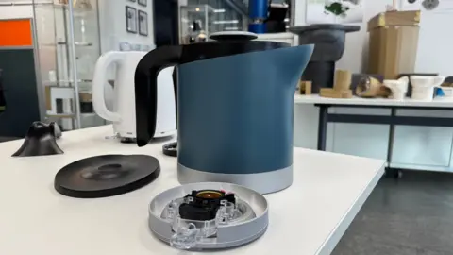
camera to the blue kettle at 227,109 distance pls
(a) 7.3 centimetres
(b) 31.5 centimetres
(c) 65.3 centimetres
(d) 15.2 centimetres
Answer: c
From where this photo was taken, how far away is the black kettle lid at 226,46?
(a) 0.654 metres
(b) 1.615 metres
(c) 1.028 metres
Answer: a
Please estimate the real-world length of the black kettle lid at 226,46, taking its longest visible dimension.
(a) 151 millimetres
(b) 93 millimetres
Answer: a
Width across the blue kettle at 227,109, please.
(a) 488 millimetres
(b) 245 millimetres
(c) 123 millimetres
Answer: b
